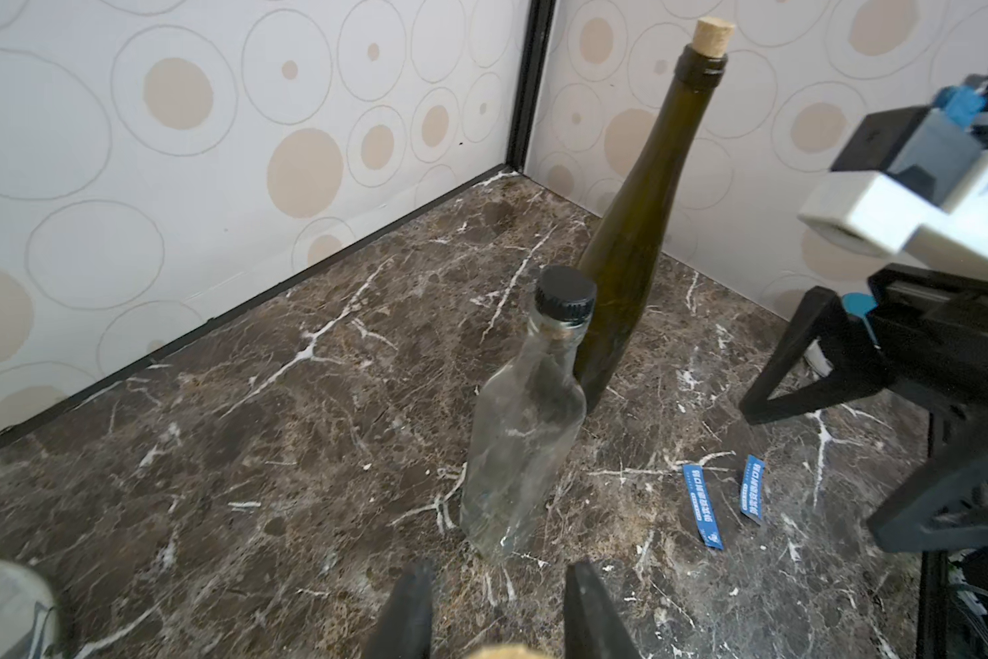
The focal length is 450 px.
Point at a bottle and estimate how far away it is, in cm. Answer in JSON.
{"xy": [529, 413], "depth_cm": 25.1}
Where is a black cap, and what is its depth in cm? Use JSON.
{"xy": [564, 288], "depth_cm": 20.6}
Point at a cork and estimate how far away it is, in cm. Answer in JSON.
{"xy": [715, 32], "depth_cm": 26.1}
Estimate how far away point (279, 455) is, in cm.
41.7
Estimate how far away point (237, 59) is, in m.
0.427
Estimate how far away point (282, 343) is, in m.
0.499
